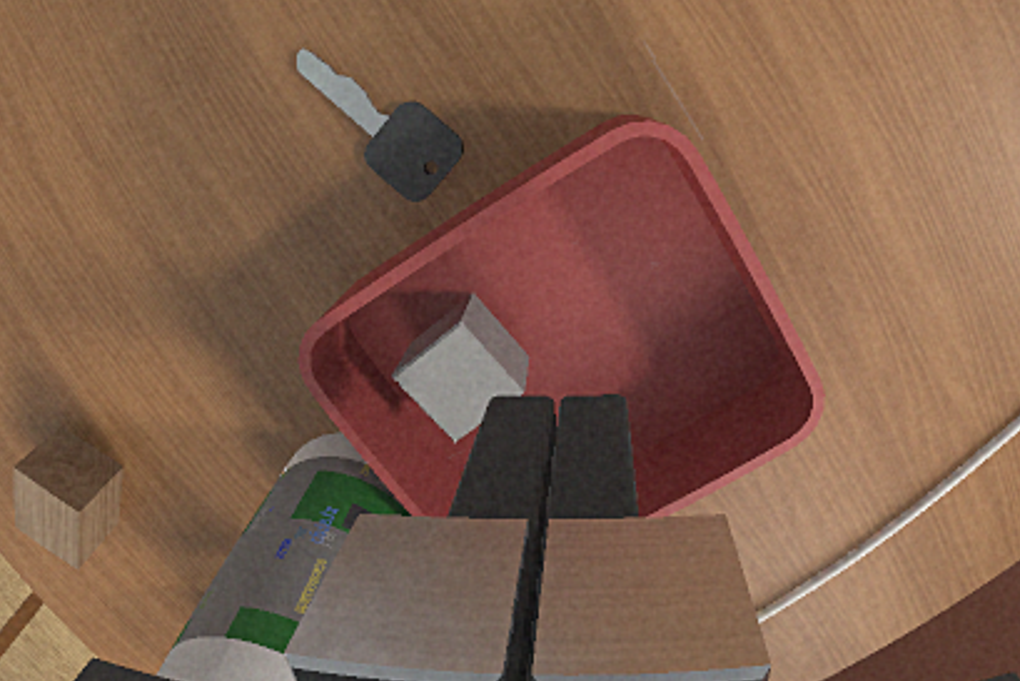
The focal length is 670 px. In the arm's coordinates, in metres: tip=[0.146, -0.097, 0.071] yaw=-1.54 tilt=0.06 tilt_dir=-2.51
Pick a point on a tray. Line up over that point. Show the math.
Tray: pixel (584, 320)
Spot straight below the gripper: (562, 327)
Offset right in the picture ≈ 0.007 m
Offset up in the picture ≈ 0.002 m
Picture right, in the arm's axes = (cos(yaw), sin(yaw)) = (cos(-1.54), sin(-1.54)) = (0.031, -1.000)
Picture up, in the arm's axes = (-sin(yaw), cos(yaw)) = (1.000, 0.031)
Move = offset right · picture right + offset up · picture up = 0.007 · (0.031, -1.000) + 0.002 · (1.000, 0.031) = (0.002, -0.007) m
New position = tip + move = (0.146, -0.097) + (0.002, -0.007) = (0.148, -0.104) m
Distance to move = √(0.002² + (-0.007)²) = 0.007 m
Lined up to begin with (within 0.02 m)? 0.007 < 0.02, so yes
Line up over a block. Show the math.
Block: pixel (462, 367)
Spot straight below the gripper: (562, 327)
Offset right in the picture ≈ -0.025 m
Offset up in the picture ≈ 0.000 m
Picture right, in the arm's axes = (cos(yaw), sin(yaw)) = (cos(-1.54), sin(-1.54)) = (0.031, -1.000)
Picture up, in the arm's axes = (-sin(yaw), cos(yaw)) = (1.000, 0.031)
Move = offset right · picture right + offset up · picture up = -0.025 · (0.031, -1.000) + 0.000 · (1.000, 0.031) = (-0.001, 0.025) m
New position = tip + move = (0.146, -0.097) + (-0.001, 0.025) = (0.145, -0.072) m
Distance to move = √((-0.001)² + 0.025²) = 0.025 m
Lined up to begin with (within 0.02 m)? 0.025 ≥ 0.02, so no
